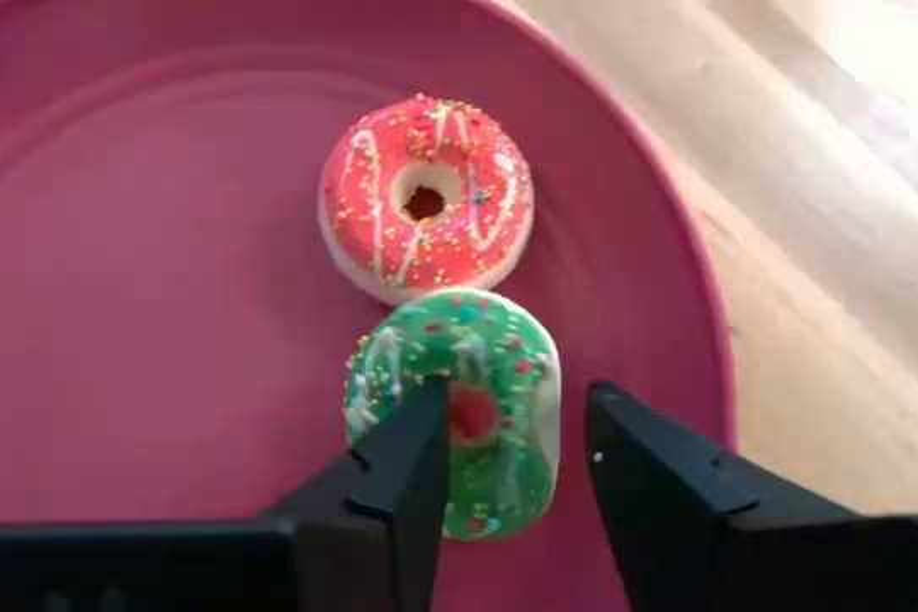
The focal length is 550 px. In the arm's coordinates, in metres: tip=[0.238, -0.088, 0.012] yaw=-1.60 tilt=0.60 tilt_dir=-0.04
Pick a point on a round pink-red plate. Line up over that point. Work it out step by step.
Round pink-red plate: at (70, 306)
Going straight down, the gripper lands at: (524, 401)
Gap right in the image ≈ -0.102 m
Gap up in the image ≈ 0.021 m
Image right, in the arm's axes = (cos(yaw), sin(yaw)) = (cos(-1.60), sin(-1.60)) = (-0.029, -1.000)
Image up, in the arm's axes = (-sin(yaw), cos(yaw)) = (1.000, -0.029)
Move = gap right × image right + gap up × image up = -0.102 × (-0.029, -1.000) + 0.021 × (1.000, -0.029) = (0.024, 0.101) m
Target = tip + move = (0.238, -0.088) + (0.024, 0.101) = (0.262, 0.013) m
Distance to move = √(0.024² + 0.101²) = 0.104 m
Lined up before moving (within 0.02 m)? 0.104 ≥ 0.02, so no
